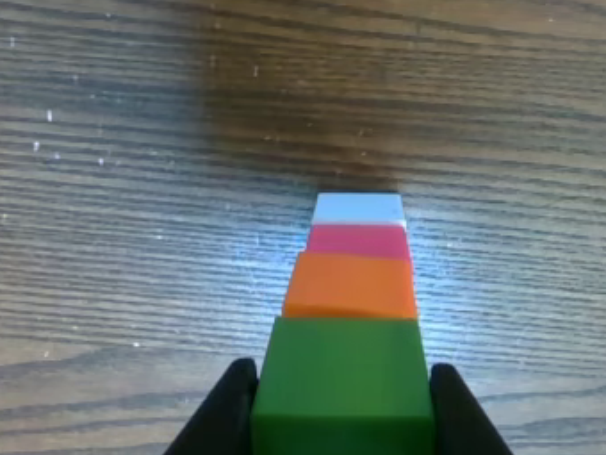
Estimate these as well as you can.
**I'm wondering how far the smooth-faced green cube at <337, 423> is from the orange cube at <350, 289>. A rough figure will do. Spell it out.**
four centimetres

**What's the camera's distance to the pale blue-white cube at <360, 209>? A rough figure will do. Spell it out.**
seventeen centimetres

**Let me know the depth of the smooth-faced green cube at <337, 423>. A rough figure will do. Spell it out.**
eight centimetres

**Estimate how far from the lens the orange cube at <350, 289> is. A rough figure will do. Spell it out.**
eleven centimetres

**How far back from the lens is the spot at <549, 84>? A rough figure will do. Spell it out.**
seventeen centimetres

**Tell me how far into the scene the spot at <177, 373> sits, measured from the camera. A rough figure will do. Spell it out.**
twenty-one centimetres

